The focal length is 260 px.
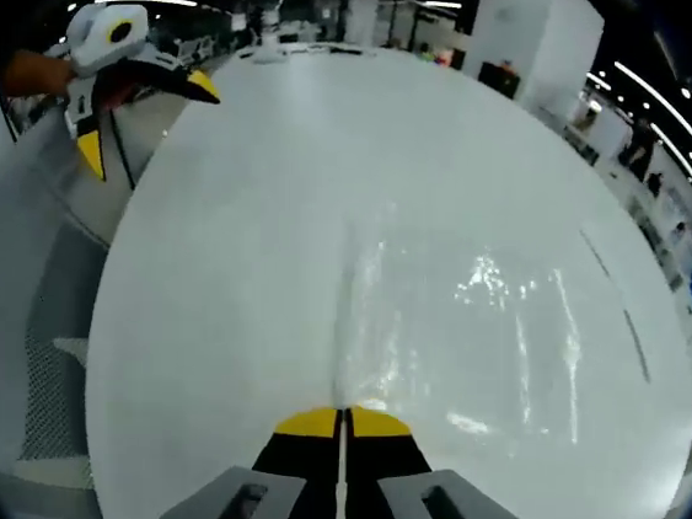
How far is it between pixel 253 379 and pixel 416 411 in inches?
3.68

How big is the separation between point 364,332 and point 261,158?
20.8 cm

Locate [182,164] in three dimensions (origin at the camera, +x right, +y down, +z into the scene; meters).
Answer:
(-0.184, -0.112, 0.240)

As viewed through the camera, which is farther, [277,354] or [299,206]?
[299,206]

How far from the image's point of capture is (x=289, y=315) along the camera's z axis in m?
0.152

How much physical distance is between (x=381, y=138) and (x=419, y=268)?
0.657ft

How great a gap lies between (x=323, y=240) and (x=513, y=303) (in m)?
0.159

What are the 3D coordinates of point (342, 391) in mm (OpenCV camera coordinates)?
(-2, 72, 129)

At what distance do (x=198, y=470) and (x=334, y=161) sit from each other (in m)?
0.281

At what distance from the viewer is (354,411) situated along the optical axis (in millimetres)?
94

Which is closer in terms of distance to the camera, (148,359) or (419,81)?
(148,359)

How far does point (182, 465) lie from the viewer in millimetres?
87

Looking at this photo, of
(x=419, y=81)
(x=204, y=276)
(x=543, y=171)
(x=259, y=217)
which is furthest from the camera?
(x=419, y=81)

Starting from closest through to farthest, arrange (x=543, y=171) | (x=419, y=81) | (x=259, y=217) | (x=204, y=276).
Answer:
(x=204, y=276) < (x=259, y=217) < (x=543, y=171) < (x=419, y=81)

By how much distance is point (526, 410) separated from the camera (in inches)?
4.93

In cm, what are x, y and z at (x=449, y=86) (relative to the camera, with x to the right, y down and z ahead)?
(32.0, -54.4, 63.2)

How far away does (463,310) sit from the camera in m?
0.168

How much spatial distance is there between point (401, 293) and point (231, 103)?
1.368 ft

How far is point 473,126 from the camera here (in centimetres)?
41.1

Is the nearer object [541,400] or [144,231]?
[541,400]

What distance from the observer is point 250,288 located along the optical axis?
0.525 ft

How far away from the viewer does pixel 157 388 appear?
0.111 metres

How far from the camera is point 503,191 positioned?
0.276 meters
